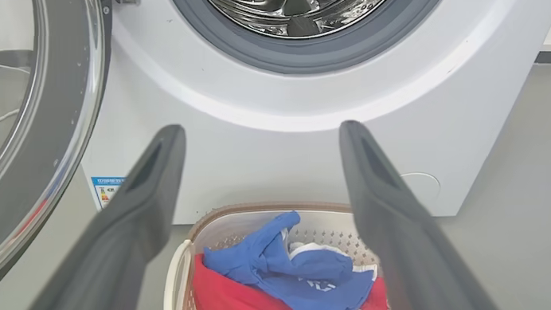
The picture puts the point at column 350, row 252 at a depth of 58.5 centimeters.
The depth of the point at column 167, row 40 exceeds that of the point at column 61, row 35 by 16.3 centimeters.
Looking through the camera, the point at column 245, row 95 is about 51.5 centimeters away.
As far as I can tell, the point at column 48, row 202 is 29.4 centimeters from the camera.
The direct distance between the point at column 245, row 95 and the point at column 48, row 202 works out to 27.9 centimeters.
The point at column 241, row 56 sits 47.7 centimeters from the camera.
The point at column 57, row 154 is at a depth of 31.1 centimeters.
